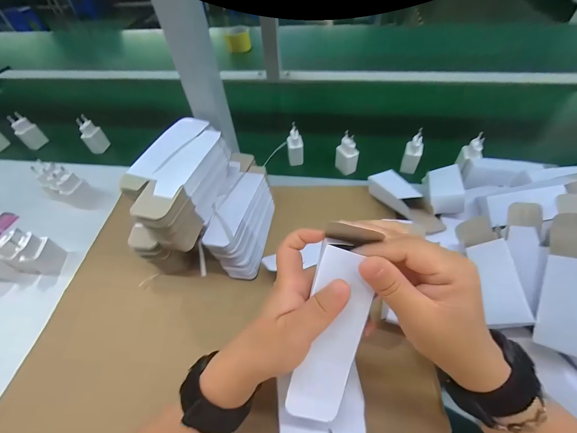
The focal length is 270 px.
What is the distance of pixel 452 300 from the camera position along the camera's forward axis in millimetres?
166

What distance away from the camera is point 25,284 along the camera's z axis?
0.410 meters

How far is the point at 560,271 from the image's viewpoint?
0.851 feet

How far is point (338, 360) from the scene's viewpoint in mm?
203

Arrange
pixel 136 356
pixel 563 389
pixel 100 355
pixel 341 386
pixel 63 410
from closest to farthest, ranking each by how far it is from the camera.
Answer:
pixel 341 386, pixel 563 389, pixel 63 410, pixel 100 355, pixel 136 356

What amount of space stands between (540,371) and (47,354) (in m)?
0.587

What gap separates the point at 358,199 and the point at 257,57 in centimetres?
74.2

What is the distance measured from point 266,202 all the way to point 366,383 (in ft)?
0.886

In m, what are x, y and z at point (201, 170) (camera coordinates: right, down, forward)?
(-0.103, -0.055, 0.319)

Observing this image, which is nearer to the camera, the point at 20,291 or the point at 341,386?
the point at 341,386

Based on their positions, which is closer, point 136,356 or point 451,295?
point 451,295

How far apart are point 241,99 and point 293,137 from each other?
0.377 metres

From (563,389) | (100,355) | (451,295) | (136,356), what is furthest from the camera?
(136,356)

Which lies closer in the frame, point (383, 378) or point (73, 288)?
point (383, 378)

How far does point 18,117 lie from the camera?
0.611 metres

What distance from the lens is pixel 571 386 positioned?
0.833 ft

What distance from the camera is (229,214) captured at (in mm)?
362

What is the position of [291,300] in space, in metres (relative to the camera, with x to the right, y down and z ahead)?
(0.002, 0.062, 0.198)

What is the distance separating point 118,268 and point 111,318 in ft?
0.284

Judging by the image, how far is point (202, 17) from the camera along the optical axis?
0.331 metres

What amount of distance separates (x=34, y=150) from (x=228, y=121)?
1.825 feet

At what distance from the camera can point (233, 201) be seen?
14.81 inches

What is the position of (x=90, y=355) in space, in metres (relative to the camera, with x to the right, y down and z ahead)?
(-0.320, 0.225, 0.437)
